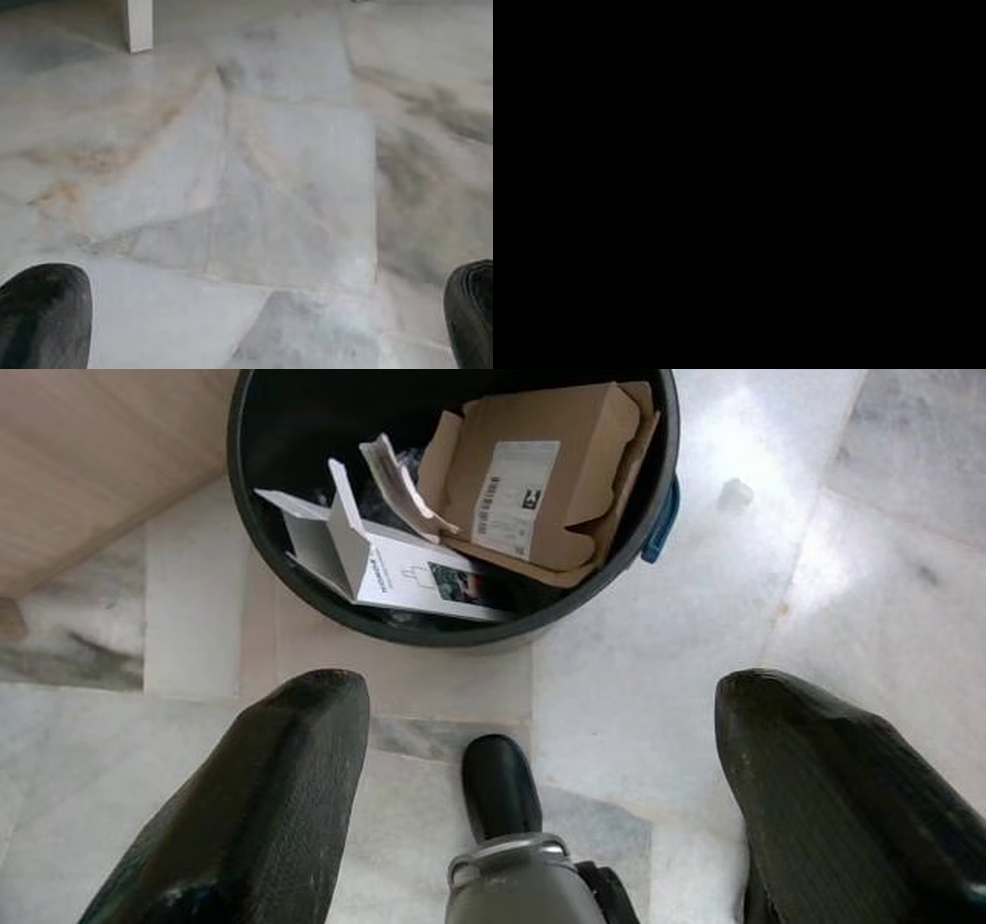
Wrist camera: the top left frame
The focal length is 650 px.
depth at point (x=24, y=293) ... 3.0 inches
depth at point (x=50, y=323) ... 2.8 inches
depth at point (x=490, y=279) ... 3.6 inches
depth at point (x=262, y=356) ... 31.9 inches
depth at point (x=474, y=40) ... 44.9 inches
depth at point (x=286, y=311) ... 33.4 inches
